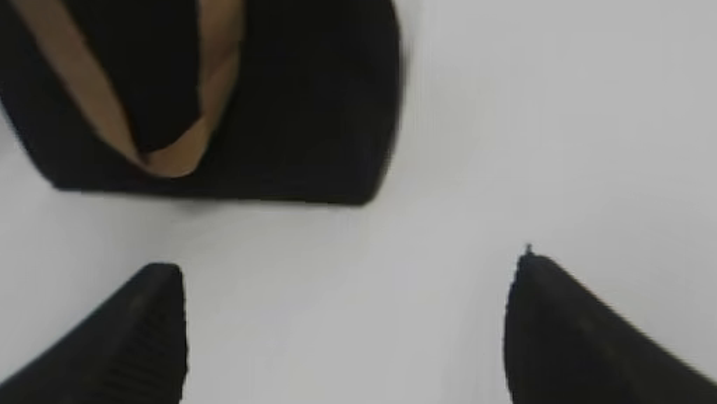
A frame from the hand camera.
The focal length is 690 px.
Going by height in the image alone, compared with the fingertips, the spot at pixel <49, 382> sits lower.
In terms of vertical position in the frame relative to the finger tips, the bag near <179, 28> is further up.
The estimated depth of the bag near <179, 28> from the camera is 15.5 in.
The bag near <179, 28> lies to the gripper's left.
